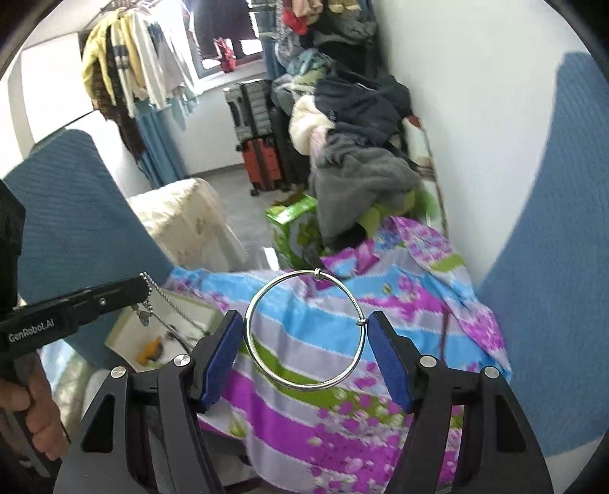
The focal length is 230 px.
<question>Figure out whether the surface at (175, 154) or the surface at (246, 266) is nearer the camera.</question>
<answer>surface at (246, 266)</answer>
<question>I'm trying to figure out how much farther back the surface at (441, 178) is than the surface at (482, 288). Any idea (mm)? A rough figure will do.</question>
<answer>321</answer>
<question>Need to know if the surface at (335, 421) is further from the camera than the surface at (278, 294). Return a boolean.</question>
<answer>False</answer>
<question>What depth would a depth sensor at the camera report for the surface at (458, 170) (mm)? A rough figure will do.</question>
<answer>528</answer>
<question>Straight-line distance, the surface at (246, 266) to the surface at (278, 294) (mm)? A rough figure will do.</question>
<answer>596</answer>
